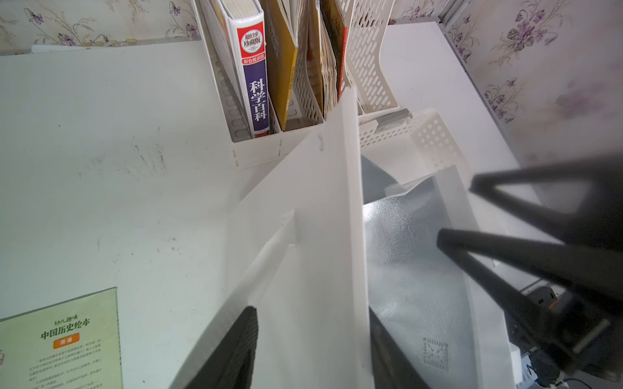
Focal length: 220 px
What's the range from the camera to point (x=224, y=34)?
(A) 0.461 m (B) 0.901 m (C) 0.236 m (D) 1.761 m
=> C
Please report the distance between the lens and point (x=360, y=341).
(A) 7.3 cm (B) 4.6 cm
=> A
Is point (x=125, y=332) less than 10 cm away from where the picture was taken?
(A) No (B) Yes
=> A
